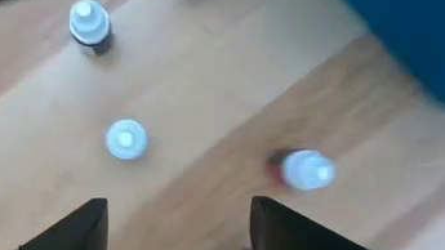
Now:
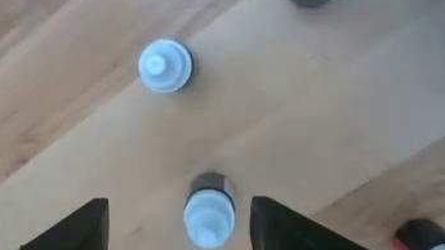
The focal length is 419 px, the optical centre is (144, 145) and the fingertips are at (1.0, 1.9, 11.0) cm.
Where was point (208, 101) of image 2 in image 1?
[122, 66]
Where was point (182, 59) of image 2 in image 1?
[102, 15]
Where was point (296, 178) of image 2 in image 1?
[191, 123]
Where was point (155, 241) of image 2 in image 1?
[80, 185]
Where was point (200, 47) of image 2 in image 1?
[115, 22]
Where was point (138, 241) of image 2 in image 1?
[66, 185]
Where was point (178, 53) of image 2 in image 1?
[99, 10]
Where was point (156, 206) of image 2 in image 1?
[81, 154]
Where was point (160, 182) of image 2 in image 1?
[85, 132]
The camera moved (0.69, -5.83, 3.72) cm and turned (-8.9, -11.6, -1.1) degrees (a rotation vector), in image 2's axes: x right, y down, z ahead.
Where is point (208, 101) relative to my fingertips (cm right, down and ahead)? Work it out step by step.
Same point in image 1: (122, 66)
Lens distortion: small
Corrected for the turn = (122, 66) rotated by (8.9, 11.6, 1.1) degrees = (211, -5)
Shift in y = -5 − 101 = -106 px
Pixels from centre = -5 − 145 = -150 px
Depth = (focal length × move down − pixels from centre × move ahead) / shift = (419 × (-5.83) − (-150) × 3.72) / (-106) = (-2442.77 − (-558)) / (-106) = -1884.77 / (-106) = 17.8 cm
Right of the camera = (x − centre x) × depth / focal length = (208 − 144) × 17.8 / 419 = 2.7 cm
Down from the camera = (y − centre y) × depth / focal length = (101 − 145) × 17.8 / 419 = -1.9 cm
From the fingertips = (right, down, depth) − fingertips = (2.7, -1.9, 17.8) − (1.0, 1.9, 11.0) = (1.7, -3.8, 6.8) cm
Between the fingers? no
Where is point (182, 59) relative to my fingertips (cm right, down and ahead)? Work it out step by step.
Same point in image 1: (102, 15)
Lens distortion: small
Corrected for the turn = (102, 15) rotated by (8.9, 11.6, 1.1) degrees = (191, -61)
Shift in y = -61 − 59 = -120 px
Pixels from centre = -61 − 145 = -206 px
Depth = (focal length × move down − pixels from centre × move ahead) / shift = (419 × (-5.83) − (-206) × 3.72) / (-120) = (-2442.77 − (-766.32)) / (-120) = -1676.45 / (-120) = 14.0 cm
Right of the camera = (x − centre x) × depth / focal length = (182 − 144) × 14.0 / 419 = 1.3 cm
Down from the camera = (y − centre y) × depth / focal length = (59 − 145) × 14.0 / 419 = -2.9 cm
From the fingertips = (right, down, depth) − fingertips = (1.3, -2.9, 14.0) − (1.0, 1.9, 11.0) = (0.3, -4.8, 3.0) cm
Between the fingers? no
